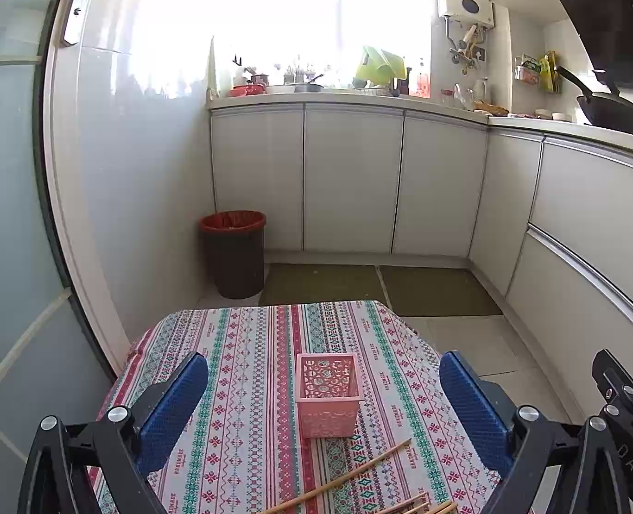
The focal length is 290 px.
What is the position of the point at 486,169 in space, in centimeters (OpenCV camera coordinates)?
(75.9, -40.7, 108.6)

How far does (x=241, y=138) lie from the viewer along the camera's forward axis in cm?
110.3

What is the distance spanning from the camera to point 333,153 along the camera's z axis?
112.3cm

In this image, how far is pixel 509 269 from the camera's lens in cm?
92.3

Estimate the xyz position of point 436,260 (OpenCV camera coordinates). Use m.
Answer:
(0.588, 0.011, 1.318)

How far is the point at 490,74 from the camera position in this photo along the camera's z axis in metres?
1.25

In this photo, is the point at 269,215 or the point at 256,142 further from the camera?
the point at 269,215

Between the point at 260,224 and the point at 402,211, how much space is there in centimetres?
62.1

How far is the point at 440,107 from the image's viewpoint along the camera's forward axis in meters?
0.99

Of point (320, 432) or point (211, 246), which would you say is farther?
point (211, 246)

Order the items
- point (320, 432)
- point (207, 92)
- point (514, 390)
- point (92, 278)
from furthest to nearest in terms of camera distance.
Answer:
point (207, 92) → point (514, 390) → point (92, 278) → point (320, 432)

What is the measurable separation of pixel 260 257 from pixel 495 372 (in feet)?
3.13

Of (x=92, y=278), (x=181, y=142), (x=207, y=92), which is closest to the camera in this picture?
(x=92, y=278)

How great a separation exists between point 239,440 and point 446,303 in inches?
39.48

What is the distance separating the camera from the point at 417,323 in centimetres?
97.8

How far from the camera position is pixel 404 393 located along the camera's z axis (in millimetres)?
404

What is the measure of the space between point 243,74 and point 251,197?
89.4cm

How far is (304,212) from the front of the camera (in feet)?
4.07

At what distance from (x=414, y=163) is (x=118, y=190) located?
1.08 metres

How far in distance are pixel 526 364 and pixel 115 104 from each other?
143.2 centimetres

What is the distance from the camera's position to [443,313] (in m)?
1.03

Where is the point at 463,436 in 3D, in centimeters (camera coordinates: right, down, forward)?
(21.4, 25.9, 31.6)

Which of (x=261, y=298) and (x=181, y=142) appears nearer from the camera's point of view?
(x=181, y=142)
